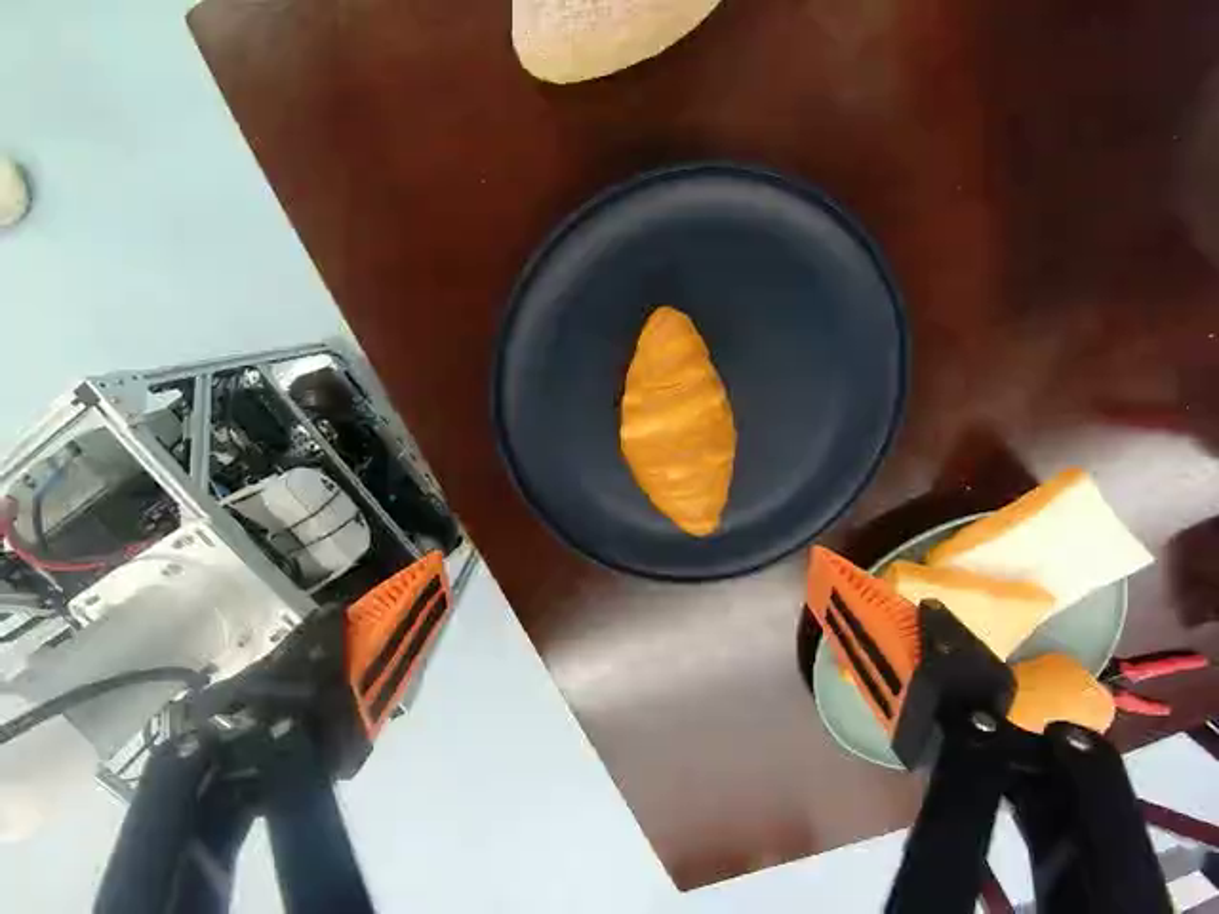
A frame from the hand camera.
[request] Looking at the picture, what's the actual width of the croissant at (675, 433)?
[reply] Around 64 mm.
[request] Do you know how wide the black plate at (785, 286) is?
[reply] Around 249 mm.
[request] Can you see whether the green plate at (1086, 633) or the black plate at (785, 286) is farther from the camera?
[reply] The green plate.
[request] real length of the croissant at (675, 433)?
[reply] Around 118 mm.
